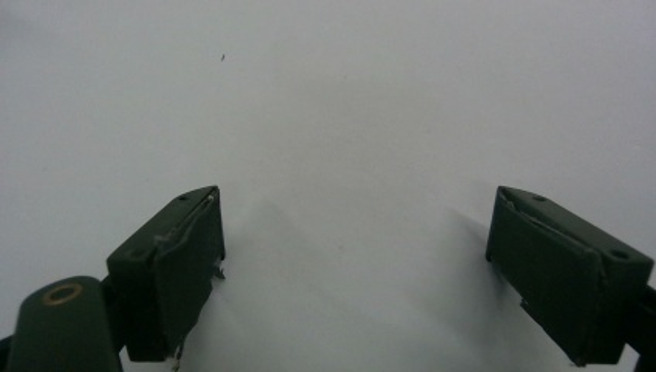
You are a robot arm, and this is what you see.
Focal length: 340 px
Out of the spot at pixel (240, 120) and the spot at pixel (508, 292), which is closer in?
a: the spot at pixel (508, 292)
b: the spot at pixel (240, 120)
a

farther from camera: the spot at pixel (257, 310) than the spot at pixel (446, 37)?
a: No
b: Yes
a

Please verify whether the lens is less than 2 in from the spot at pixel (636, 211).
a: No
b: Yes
a

